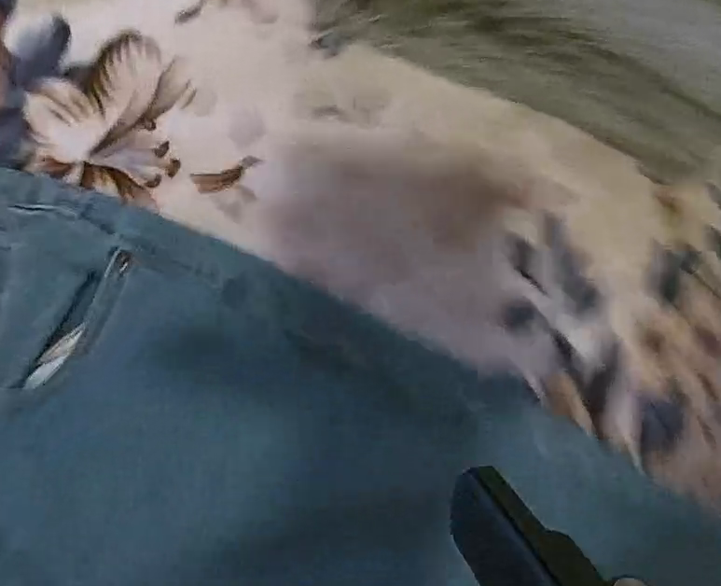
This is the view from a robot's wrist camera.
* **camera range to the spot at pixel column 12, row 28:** 24.5 cm
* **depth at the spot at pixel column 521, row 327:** 26.3 cm
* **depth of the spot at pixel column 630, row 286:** 27.1 cm
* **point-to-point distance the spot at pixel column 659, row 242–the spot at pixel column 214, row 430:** 24.7 cm
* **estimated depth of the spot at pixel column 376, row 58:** 26.3 cm
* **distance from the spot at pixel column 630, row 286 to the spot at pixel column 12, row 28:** 36.2 cm
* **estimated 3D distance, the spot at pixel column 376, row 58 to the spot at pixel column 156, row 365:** 18.2 cm
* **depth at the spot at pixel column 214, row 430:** 24.1 cm
